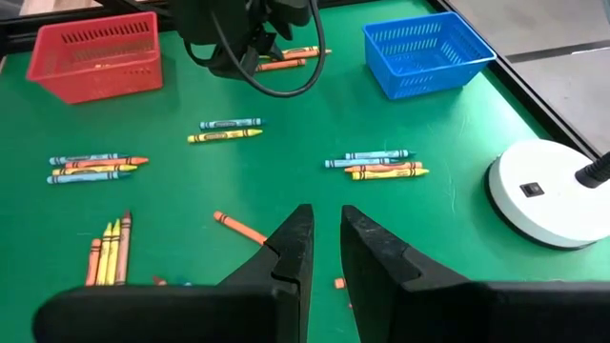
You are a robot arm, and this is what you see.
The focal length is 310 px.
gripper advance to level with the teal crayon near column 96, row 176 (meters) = 0.231
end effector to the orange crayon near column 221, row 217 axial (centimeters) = 19.5
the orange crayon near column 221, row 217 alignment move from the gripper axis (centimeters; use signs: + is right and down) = [-9.7, 10.9]
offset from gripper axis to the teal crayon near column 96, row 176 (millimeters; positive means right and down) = [-247, 77]
